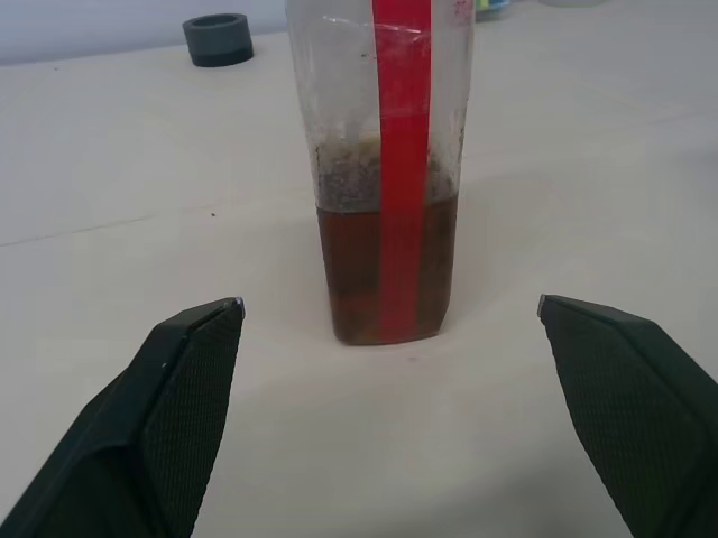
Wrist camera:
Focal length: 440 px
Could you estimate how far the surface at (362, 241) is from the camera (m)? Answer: ~0.150 meters
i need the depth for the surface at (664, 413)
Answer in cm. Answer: ~6.3 centimeters
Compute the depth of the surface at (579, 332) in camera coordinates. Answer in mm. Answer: ~86 millimeters
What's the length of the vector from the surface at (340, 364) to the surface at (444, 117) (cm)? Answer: ~9.8 centimeters
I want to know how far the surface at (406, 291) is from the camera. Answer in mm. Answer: ~160 millimeters
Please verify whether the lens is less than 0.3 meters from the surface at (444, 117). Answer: yep
